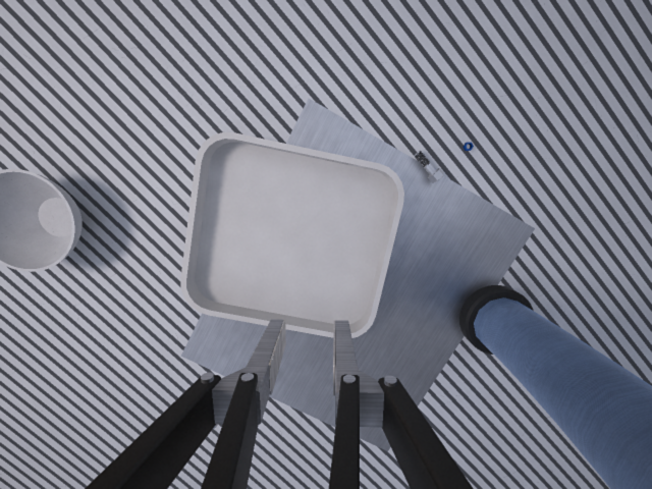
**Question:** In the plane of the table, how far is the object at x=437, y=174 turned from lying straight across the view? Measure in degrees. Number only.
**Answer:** 48

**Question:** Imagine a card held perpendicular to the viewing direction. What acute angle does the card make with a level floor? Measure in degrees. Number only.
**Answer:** 11

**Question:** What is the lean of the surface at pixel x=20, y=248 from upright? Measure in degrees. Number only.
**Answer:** 32

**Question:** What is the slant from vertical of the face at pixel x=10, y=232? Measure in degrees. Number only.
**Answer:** 33

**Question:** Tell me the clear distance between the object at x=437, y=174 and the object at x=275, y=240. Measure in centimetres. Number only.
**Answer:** 3.3

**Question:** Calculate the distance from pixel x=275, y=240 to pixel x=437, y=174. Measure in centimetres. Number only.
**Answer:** 21.1

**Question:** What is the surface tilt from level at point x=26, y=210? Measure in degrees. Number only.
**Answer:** 50

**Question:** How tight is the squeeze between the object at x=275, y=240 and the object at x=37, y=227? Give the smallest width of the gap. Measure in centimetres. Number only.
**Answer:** 11.1

